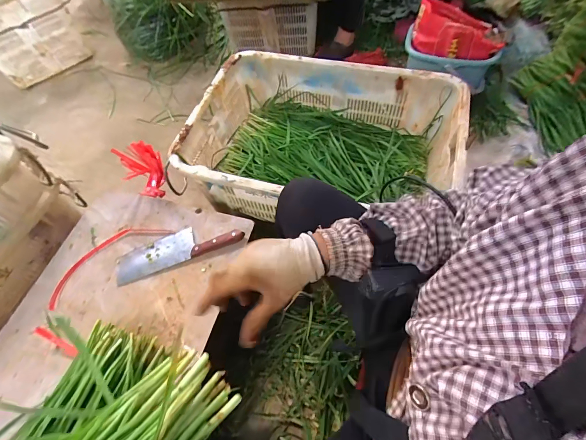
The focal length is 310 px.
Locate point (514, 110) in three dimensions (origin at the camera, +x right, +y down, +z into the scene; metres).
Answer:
(0.884, -0.437, 1.235)

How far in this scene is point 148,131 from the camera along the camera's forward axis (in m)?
1.314

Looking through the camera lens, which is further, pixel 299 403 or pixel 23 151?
pixel 299 403

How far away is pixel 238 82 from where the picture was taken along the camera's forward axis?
937mm

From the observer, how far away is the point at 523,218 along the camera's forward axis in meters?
0.230

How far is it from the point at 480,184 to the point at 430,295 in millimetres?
143

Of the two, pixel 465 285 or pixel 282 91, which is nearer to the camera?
pixel 465 285

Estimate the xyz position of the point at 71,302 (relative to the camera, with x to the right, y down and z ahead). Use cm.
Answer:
(-46.5, 17.3, 64.8)

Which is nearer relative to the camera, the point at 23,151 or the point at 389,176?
the point at 23,151

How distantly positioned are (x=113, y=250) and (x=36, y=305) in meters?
0.181

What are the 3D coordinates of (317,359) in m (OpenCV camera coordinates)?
(0.064, 0.367, 0.812)

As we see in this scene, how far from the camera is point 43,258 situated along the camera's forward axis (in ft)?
2.480

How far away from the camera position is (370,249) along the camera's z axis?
0.345m

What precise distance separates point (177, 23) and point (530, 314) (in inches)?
62.22

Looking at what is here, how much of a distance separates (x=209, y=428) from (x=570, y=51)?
156.2cm

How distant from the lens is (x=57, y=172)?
1.258m

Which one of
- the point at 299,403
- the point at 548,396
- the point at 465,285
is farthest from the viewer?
the point at 299,403

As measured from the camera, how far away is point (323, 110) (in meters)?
1.018

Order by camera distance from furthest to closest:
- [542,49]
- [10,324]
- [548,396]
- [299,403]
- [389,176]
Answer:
[542,49] > [389,176] > [299,403] > [10,324] > [548,396]

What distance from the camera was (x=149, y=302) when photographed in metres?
0.633

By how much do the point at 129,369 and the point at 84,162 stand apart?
1.093m

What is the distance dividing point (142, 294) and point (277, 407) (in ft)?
1.460

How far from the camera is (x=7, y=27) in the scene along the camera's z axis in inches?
48.32
